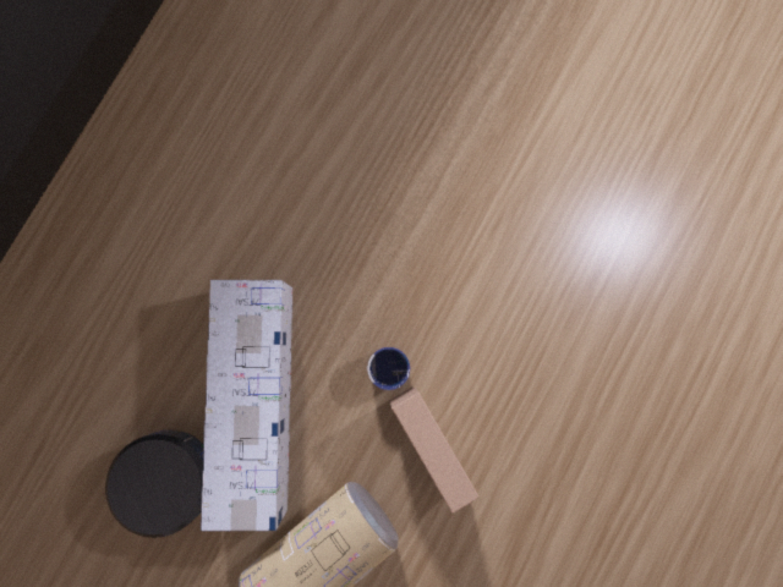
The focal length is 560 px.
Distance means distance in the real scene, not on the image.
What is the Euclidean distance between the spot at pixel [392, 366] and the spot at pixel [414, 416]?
7.8 centimetres
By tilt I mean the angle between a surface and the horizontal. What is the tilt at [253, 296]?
0 degrees
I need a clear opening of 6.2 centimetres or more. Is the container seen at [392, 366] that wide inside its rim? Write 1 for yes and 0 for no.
0
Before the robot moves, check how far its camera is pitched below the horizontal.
84 degrees
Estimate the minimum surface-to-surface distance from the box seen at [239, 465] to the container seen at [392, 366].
7.1 centimetres
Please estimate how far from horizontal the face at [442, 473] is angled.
0 degrees
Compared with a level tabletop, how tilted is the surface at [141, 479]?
0 degrees
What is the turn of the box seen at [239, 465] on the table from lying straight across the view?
90 degrees
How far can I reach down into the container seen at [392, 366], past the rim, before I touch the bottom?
3.2 centimetres
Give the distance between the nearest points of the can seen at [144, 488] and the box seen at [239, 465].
0.5 centimetres
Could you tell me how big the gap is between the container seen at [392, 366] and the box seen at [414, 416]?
0.8 centimetres
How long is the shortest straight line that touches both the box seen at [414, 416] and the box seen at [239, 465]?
9.1 centimetres
